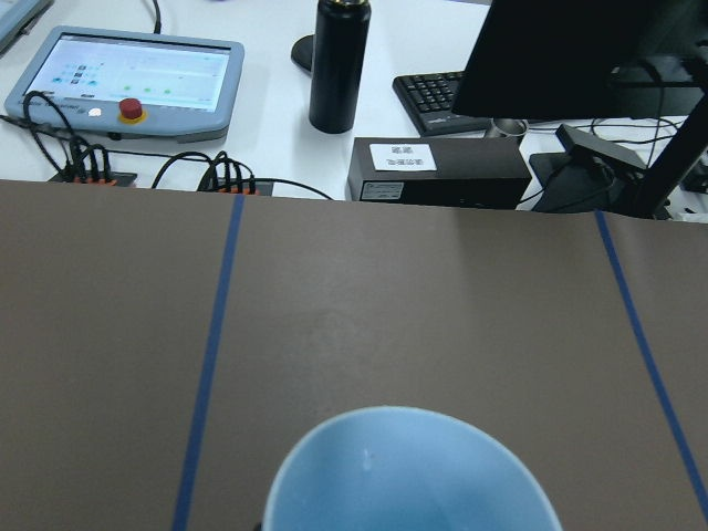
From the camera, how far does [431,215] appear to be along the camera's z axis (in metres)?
0.549

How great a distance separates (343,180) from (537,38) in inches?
11.69

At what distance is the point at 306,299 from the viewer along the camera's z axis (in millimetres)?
467

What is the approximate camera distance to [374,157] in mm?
643

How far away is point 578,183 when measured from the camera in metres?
0.716

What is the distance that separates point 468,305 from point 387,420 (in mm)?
292

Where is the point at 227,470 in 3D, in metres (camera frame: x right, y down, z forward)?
(-0.093, 0.151, 0.372)

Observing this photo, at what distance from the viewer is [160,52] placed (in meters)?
0.781

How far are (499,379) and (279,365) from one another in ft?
0.623

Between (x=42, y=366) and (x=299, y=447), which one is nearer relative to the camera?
(x=299, y=447)

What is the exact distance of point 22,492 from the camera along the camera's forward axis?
1.141 ft

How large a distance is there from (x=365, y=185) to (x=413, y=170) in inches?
2.50

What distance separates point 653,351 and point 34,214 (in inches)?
23.70

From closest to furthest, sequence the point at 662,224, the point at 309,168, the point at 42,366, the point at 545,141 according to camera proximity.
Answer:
the point at 42,366 → the point at 662,224 → the point at 309,168 → the point at 545,141

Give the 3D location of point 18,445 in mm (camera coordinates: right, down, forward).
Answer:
(-241, 131, 365)

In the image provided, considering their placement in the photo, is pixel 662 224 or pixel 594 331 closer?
pixel 594 331

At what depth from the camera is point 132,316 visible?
0.436m

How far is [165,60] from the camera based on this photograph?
771 millimetres

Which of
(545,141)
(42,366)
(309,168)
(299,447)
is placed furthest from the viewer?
(545,141)

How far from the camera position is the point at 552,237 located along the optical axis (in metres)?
0.551

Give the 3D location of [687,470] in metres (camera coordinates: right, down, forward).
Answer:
(0.272, 0.169, 0.415)

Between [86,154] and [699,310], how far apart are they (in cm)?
70.8
